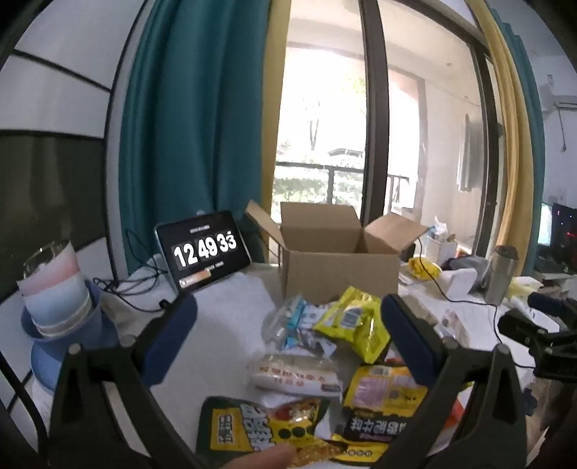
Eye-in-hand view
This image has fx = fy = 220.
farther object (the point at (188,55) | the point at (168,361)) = point at (188,55)
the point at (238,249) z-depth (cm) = 63.2
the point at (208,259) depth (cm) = 55.0
